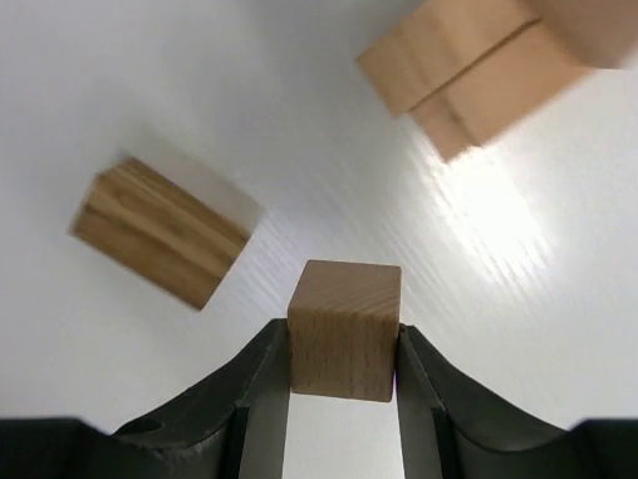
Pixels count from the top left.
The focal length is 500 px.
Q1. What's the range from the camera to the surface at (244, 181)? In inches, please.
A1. 8.3 in

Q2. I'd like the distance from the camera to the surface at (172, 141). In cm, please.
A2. 20.9 cm

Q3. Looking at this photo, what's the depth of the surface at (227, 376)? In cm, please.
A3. 9.8 cm

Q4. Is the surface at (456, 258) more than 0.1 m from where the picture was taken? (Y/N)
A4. Y

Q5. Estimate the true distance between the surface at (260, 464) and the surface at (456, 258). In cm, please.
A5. 14.7 cm

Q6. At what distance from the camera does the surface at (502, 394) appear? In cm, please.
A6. 23.7 cm

